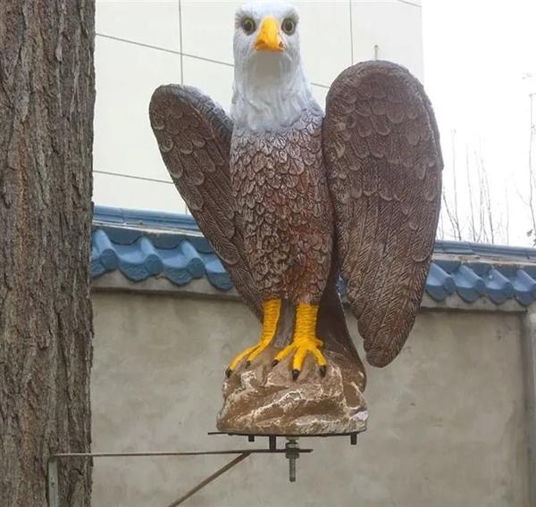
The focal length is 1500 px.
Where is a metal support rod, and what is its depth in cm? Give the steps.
Pixel: (87, 455)
Edge pixels: (48, 475), (311, 452)
Apparent size = √((311 - 48)² + (475 - 452)²) = 264 px
Physical size ≈ 36.6 cm
Depth = focal length · physical size / apparent size = 1500 · 36.6 / 264 = 208.0 cm
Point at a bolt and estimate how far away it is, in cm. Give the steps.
Pixel: (292, 456)
Edge pixels: (292, 437), (292, 481)
Apparent size = 481 - 437 = 44 px
Physical size ≈ 6.5 cm
Depth = focal length · physical size / apparent size = 1500 · 6.5 / 44 = 221.6 cm
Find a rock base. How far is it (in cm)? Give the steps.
Pixel: (294, 399)
Edge pixels: (224, 401), (362, 395)
Apparent size = √((362 - 224)² + (401 - 395)²) = 138 px
Physical size ≈ 20.8 cm
Depth = focal length · physical size / apparent size = 1500 · 20.8 / 138 = 226.1 cm
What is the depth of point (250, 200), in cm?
235.1
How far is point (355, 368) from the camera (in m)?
2.365
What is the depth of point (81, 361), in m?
2.148
